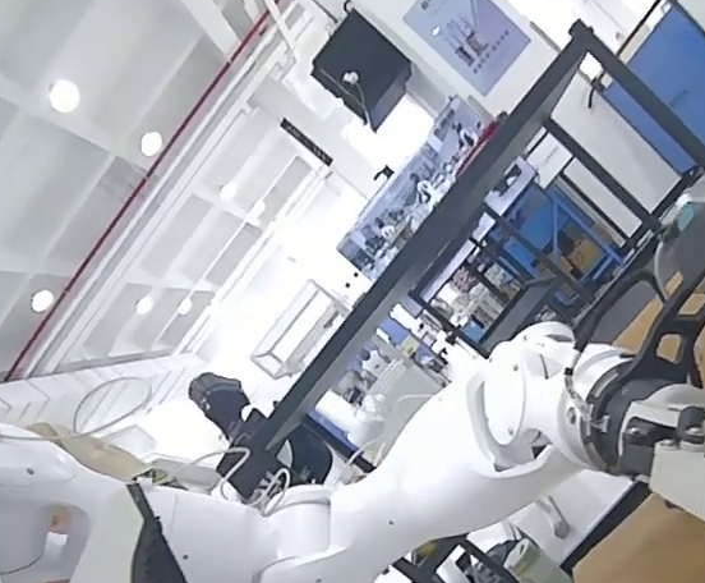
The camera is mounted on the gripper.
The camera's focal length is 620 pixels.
* **depth at the surface at column 183, row 166:** 558 centimetres.
* **depth at the surface at column 595, row 423:** 32 centimetres.
* **depth at the surface at column 87, row 482:** 54 centimetres.
